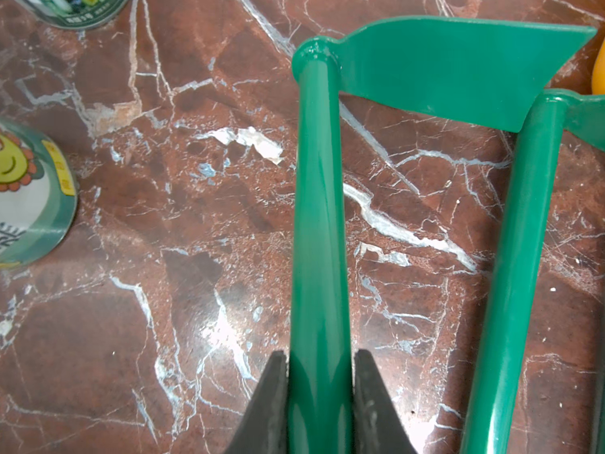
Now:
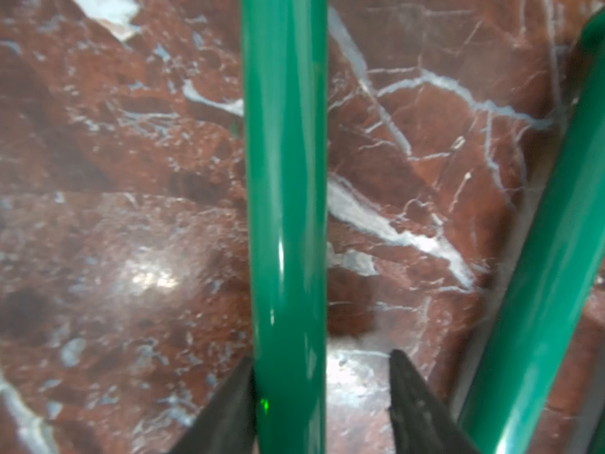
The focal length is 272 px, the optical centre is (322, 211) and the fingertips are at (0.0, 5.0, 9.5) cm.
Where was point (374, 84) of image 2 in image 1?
[393, 161]
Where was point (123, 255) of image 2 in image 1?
[279, 262]
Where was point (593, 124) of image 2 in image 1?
[521, 163]
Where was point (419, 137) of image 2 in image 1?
[423, 184]
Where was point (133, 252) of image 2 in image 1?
[283, 260]
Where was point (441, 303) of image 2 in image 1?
[456, 282]
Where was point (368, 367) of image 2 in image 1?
[414, 326]
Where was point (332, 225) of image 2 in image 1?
[379, 239]
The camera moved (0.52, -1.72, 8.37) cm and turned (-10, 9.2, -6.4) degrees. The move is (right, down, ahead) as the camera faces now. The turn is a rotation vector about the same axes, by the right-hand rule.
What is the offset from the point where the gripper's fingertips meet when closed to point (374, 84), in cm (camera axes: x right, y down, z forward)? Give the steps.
Match in image 1: (393, 161)
Lens distortion: small
Corrected for the turn = (393, 161) rotated by (10, -9.2, 6.4) degrees = (358, 118)
Disparity in y = 118 - 84 = 34 px
Pixels from centre = 118 - 211 = -93 px
Depth = (focal length * move down - pixels from centre * move ahead) / disparity = (272 * (-1.72) - (-93) * 8.37) / 34 = (-467.84 - (-778.41)) / 34 = 310.57 / 34 = 9.1 cm
Right of the camera ≈ 1.7 cm
Down from the camera ≈ -4.0 cm
From the fingertips = (right, down, depth) - fingertips = (1.7, -4.0, 9.1) - (0.0, 5.0, 9.5) = (1.7, -9.0, -0.4) cm
Between the fingers? no
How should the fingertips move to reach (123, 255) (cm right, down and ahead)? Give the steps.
Match in image 1: (279, 262)
Lens distortion: small
Corrected for the turn = (279, 262) rotated by (10, -9.2, 6.4) degrees = (231, 207)
Disparity in x = 231 - 123 = 108 px
Pixels from centre = 231 - 322 = -91 px
Depth = (focal length * move right - pixels from centre * move ahead) / disparity = (272 * 0.52 - (-91) * 8.37) / 108 = (141.44 - (-761.67)) / 108 = 903.11 / 108 = 8.4 cm
Right of the camera = (x - centre x) * depth / focal length = (123 - 322) * 8.4 / 272 = -6.1 cm
Down from the camera = (y - centre y) * depth / focal length = (255 - 211) * 8.4 / 272 = 1.4 cm
From the fingertips = (right, down, depth) - fingertips = (-6.1, 1.4, 8.4) - (0.0, 5.0, 9.5) = (-6.1, -3.6, -1.1) cm
Between the fingers? no
